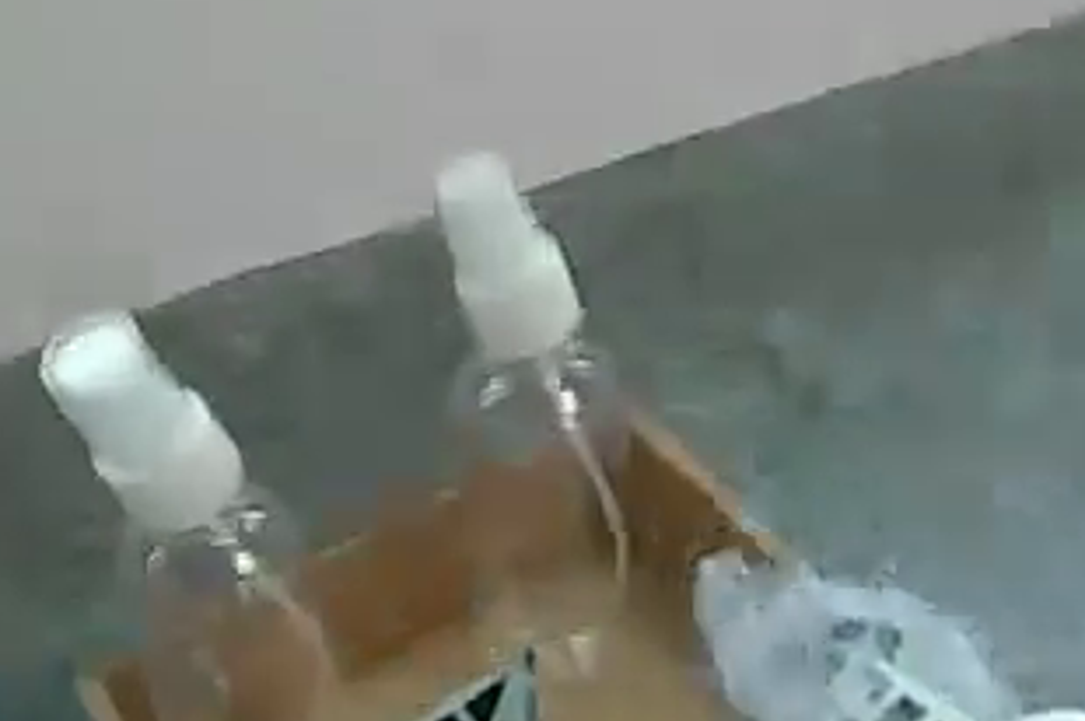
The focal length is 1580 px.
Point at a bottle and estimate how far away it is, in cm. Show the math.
Position in the image: (239, 670)
Edge pixels: (135, 587), (298, 534)
Size in pixels = sqrt((298 - 135)**2 + (587 - 534)**2) = 171 px
Physical size ~ 3.5 cm
Distance = focal length * physical size / size in pixels = 1580 * 3.5 / 171 = 32.3 cm
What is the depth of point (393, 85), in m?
0.498
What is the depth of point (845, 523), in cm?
43.7
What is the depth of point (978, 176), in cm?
55.4
